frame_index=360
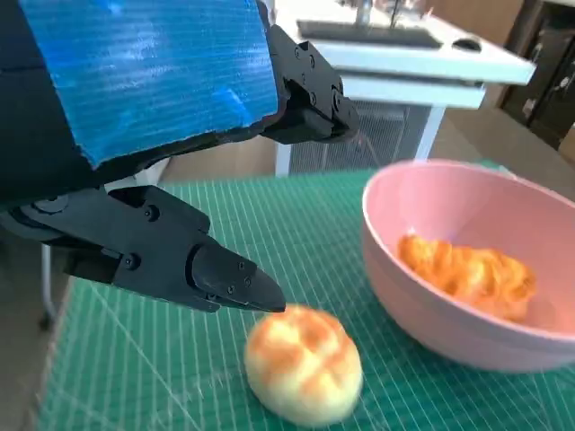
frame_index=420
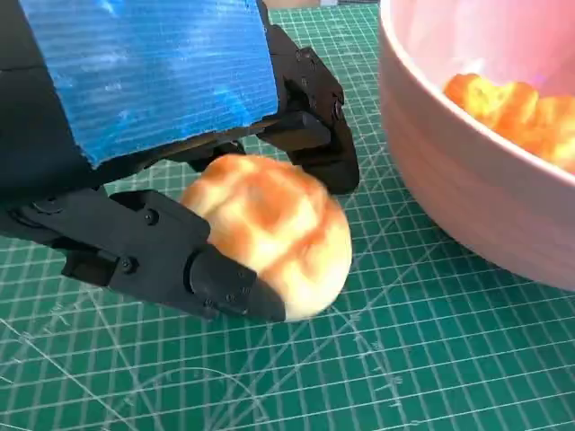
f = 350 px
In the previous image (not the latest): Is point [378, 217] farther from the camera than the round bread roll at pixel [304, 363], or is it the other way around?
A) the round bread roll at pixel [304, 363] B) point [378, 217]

B) point [378, 217]

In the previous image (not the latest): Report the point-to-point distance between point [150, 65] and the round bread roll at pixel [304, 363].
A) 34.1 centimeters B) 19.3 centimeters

B) 19.3 centimeters

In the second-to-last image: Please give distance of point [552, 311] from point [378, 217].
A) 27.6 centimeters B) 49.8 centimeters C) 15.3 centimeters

C) 15.3 centimeters

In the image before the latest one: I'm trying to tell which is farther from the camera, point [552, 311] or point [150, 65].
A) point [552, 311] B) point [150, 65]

A) point [552, 311]

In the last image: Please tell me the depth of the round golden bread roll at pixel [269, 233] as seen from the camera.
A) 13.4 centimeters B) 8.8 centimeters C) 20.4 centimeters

A) 13.4 centimeters

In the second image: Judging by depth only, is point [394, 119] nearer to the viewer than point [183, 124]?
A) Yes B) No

B) No

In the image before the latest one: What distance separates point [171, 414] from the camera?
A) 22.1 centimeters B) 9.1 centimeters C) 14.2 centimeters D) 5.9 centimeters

A) 22.1 centimeters

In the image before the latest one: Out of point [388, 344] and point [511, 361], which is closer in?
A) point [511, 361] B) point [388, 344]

A) point [511, 361]

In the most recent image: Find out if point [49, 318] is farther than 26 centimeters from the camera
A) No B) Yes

A) No

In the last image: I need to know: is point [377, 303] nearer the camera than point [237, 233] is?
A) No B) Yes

A) No

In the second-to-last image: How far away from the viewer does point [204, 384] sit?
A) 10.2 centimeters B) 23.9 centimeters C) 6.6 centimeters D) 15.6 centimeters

B) 23.9 centimeters

